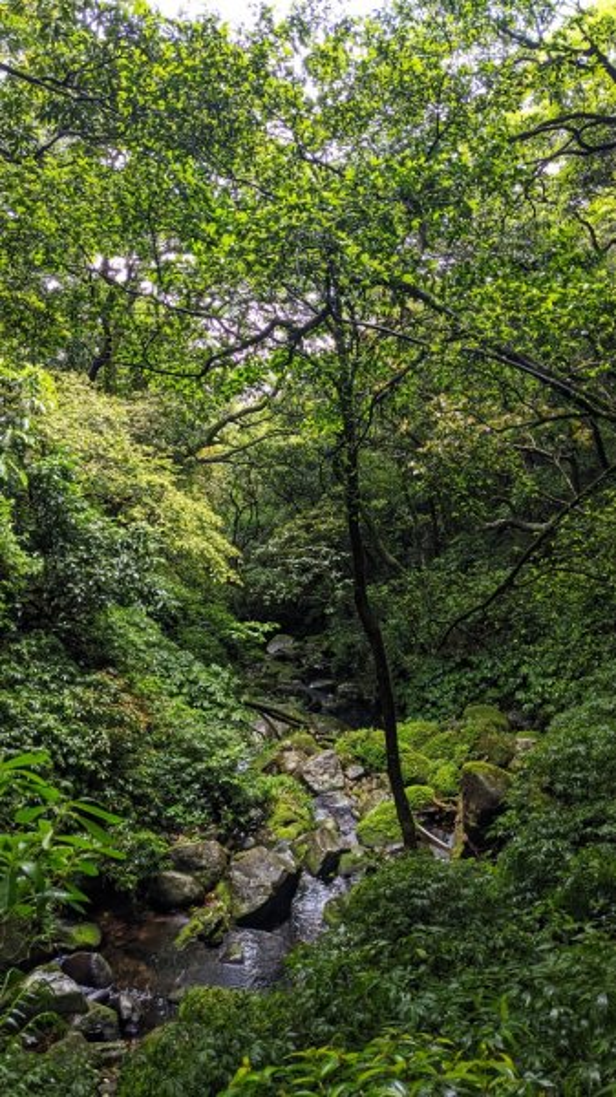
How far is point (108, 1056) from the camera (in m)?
6.262
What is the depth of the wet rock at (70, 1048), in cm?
554.7
